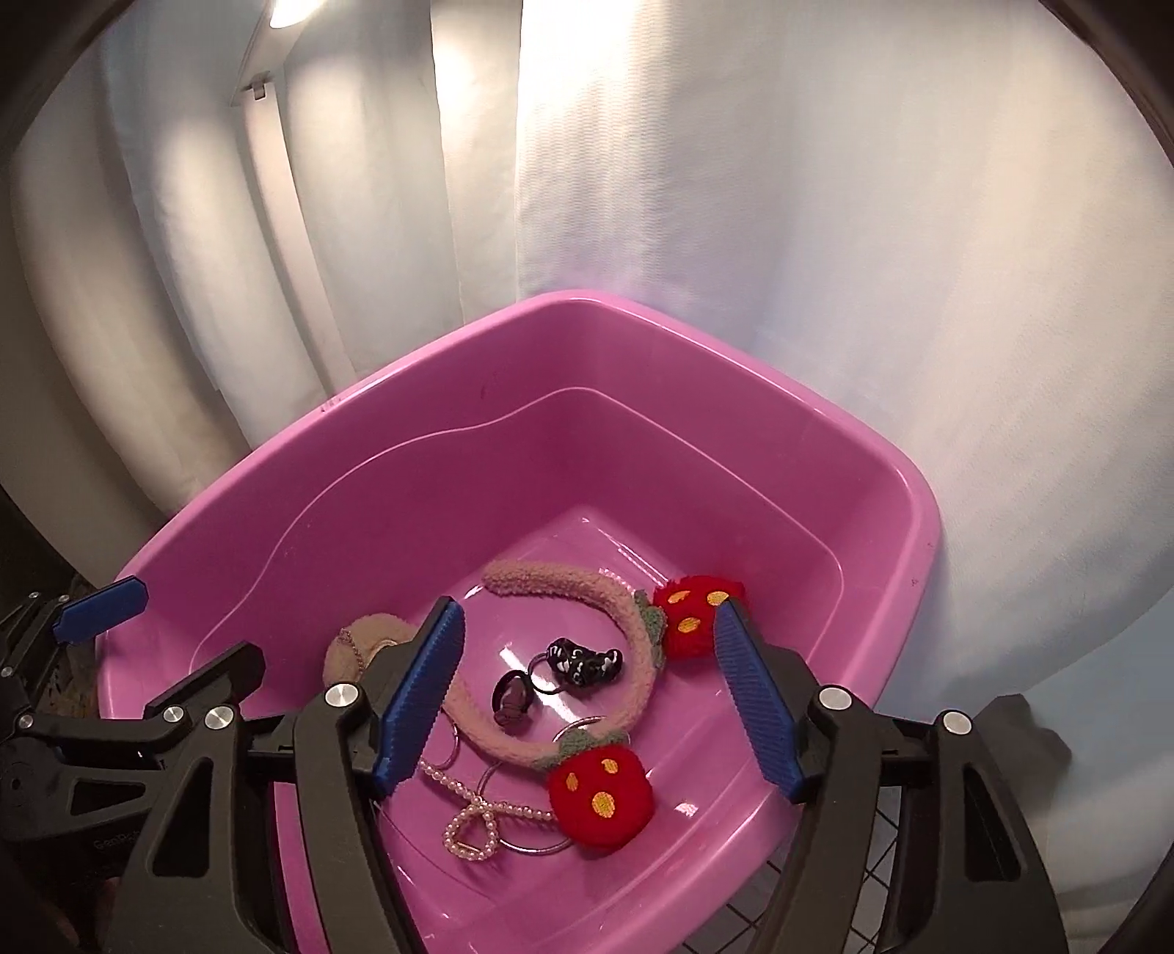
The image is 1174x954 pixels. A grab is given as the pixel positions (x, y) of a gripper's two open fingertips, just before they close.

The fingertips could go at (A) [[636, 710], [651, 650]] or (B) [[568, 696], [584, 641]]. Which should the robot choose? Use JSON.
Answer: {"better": "B", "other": "misses"}

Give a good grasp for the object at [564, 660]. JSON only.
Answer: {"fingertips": [[576, 704], [589, 640]]}

